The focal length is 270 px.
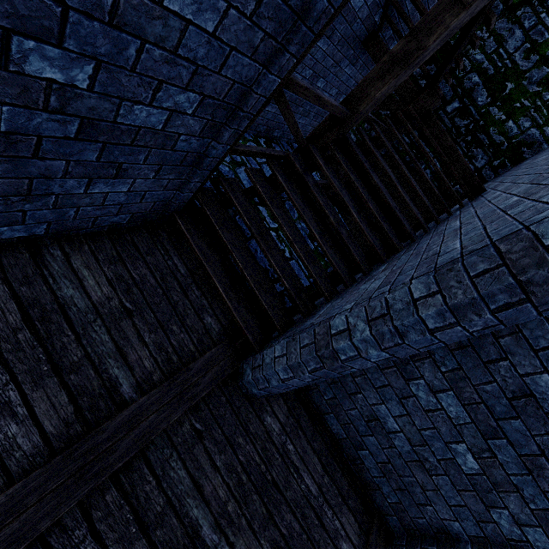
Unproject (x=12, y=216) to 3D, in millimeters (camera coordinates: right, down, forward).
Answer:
(-1973, -436, 2066)

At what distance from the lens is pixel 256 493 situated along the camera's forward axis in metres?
2.72

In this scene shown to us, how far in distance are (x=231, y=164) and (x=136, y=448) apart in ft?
15.4

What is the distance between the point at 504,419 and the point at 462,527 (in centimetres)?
157

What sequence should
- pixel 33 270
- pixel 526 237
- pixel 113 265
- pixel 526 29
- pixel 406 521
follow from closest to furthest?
1. pixel 526 237
2. pixel 33 270
3. pixel 113 265
4. pixel 406 521
5. pixel 526 29

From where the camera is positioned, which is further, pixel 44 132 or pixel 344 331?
pixel 344 331

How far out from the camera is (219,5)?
1.54 meters

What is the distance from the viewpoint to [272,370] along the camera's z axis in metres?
2.80

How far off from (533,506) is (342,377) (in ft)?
6.65

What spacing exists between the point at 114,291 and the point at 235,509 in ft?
7.72

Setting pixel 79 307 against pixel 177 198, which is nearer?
pixel 79 307

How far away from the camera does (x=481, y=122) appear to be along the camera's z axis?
7410mm

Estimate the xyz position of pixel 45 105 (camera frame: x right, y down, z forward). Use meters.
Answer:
(-1.25, -0.92, 1.50)

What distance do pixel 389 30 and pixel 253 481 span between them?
27.7ft

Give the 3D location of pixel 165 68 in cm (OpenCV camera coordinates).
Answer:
(-67, -127, 169)

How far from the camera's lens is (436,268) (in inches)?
80.7

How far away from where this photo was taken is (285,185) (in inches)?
154

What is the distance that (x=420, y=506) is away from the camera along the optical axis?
328 cm

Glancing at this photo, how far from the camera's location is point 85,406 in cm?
215

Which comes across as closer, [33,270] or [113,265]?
[33,270]

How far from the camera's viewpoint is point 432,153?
8172 mm

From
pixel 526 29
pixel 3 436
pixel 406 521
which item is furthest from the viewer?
pixel 526 29

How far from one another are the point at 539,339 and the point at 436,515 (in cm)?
248
